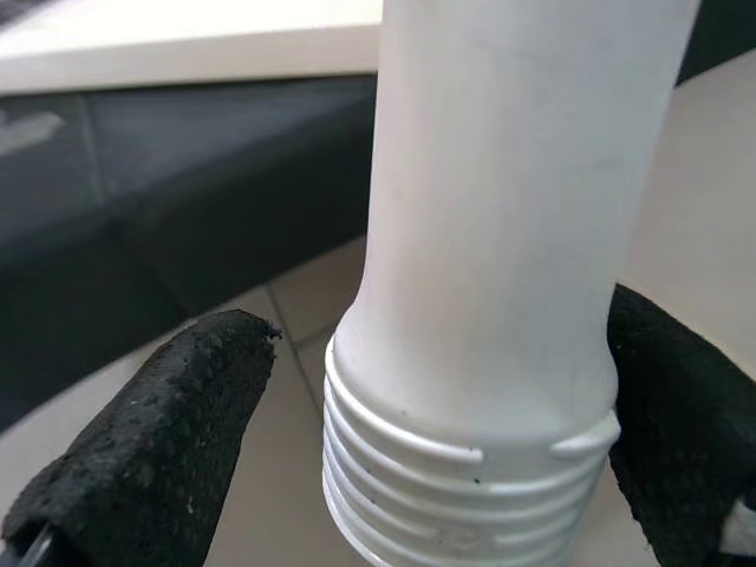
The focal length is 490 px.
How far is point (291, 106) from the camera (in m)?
0.338
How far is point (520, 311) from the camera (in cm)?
6.0
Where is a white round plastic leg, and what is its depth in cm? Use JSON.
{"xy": [470, 380], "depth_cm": 6.2}
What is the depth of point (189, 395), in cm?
6.6
